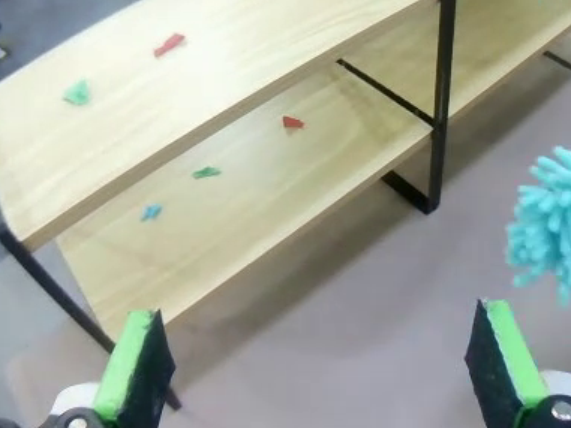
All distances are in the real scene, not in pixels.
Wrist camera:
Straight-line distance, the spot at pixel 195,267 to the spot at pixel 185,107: 0.187m.
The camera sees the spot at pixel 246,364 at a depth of 0.619m.
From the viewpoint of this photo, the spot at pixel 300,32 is 0.415m away.
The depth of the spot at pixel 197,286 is 0.505m.
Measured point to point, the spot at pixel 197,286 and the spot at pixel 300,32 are 0.249m apart.
